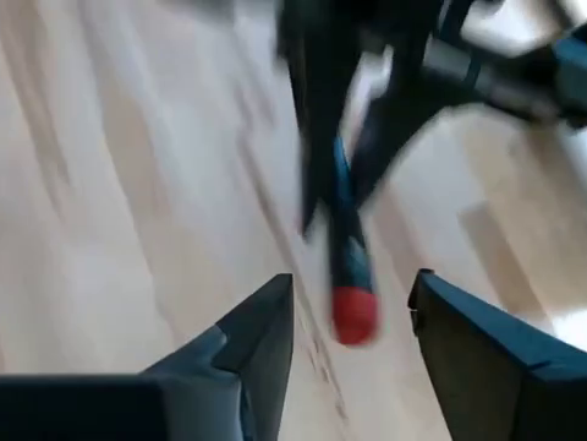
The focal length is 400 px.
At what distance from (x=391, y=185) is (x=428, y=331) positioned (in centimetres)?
27.2

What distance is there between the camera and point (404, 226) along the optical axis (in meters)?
0.341

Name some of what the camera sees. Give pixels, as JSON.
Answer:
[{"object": "red cap", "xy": [351, 314]}]

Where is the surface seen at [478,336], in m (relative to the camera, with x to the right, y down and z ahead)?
(0.033, 0.020, 0.068)

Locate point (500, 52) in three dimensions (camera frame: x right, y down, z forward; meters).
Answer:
(0.077, -0.063, 0.142)

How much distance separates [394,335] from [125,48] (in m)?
0.308

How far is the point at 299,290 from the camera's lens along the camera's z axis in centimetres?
29.6

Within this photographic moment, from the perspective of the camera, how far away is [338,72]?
13.5cm

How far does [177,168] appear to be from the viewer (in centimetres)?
30.0

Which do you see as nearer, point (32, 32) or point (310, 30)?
point (310, 30)

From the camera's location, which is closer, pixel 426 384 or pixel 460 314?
pixel 460 314

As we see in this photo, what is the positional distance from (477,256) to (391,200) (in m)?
0.096

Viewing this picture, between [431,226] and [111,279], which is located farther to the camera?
[431,226]

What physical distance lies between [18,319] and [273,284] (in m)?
0.220

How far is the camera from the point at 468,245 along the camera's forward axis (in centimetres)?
35.4

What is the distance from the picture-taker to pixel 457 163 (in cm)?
38.2

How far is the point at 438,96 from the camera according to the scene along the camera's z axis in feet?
0.456

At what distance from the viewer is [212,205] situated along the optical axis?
11.75 inches
